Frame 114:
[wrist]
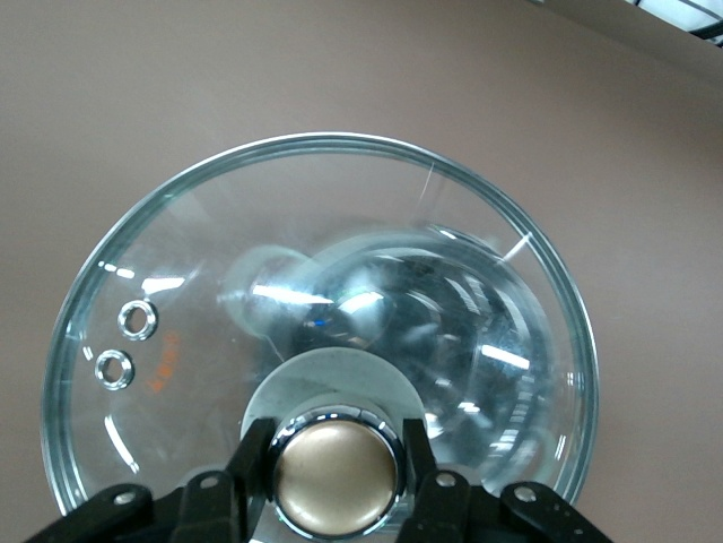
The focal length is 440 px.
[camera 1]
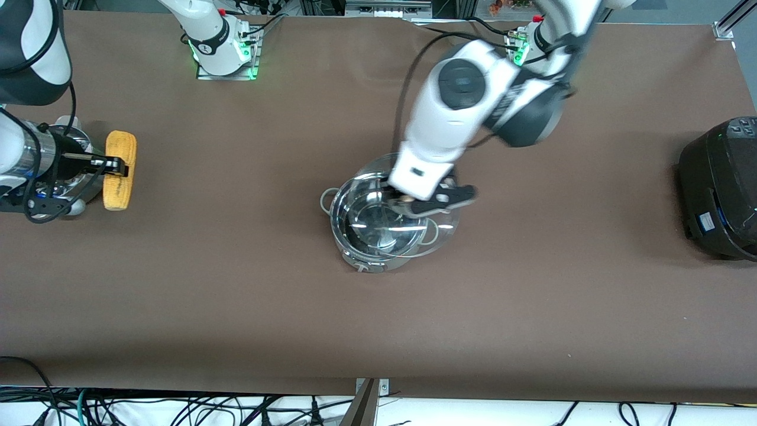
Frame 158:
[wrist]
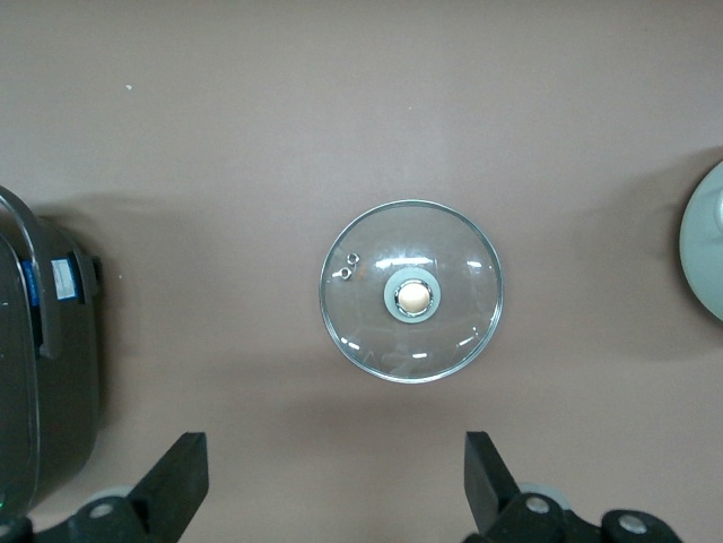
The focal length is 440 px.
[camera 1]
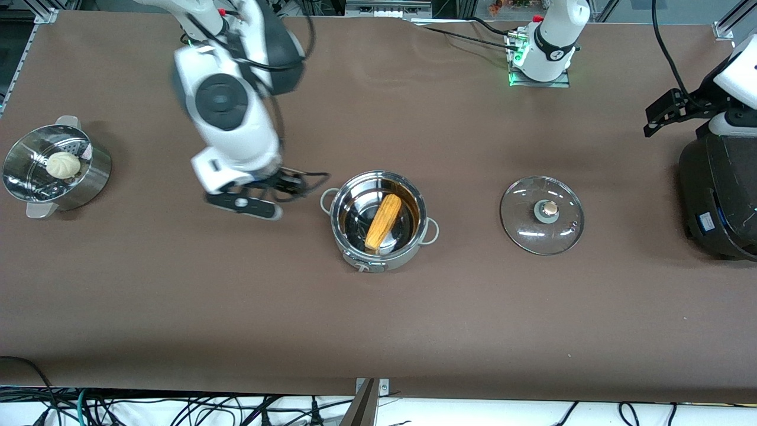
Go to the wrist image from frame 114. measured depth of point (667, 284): 506 mm
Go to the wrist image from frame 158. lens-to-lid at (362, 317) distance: 577 mm
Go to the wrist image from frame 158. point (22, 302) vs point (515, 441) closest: point (22, 302)
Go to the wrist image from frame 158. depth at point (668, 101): 556 mm
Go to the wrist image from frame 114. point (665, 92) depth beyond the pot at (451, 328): 267 mm
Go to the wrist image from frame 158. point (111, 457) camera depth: 591 mm
